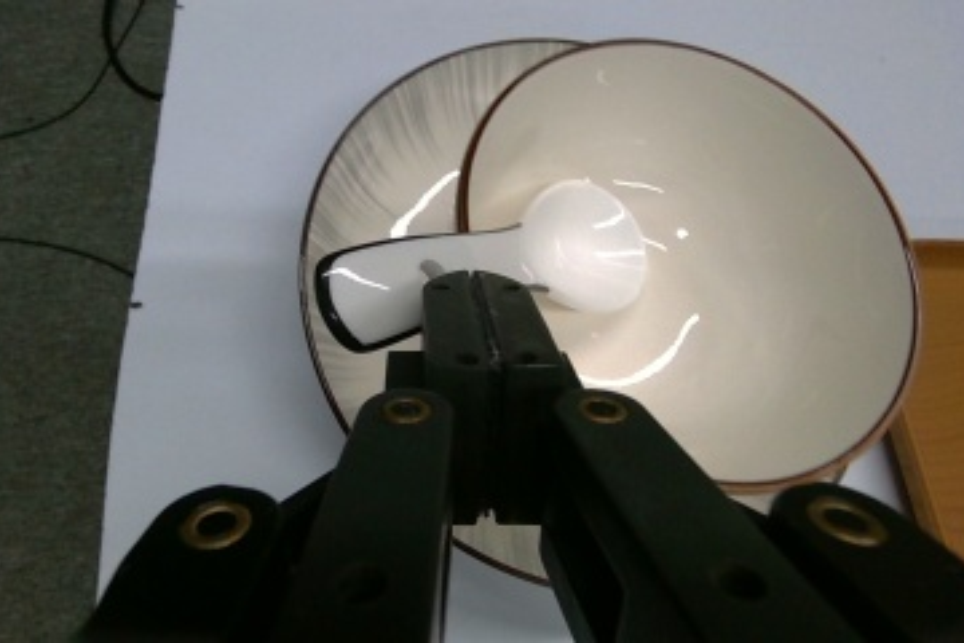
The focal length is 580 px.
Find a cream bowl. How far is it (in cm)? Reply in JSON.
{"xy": [759, 344], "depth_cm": 17.1}
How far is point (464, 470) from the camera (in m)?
0.085
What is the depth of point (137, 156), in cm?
98.6
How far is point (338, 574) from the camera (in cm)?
5.1
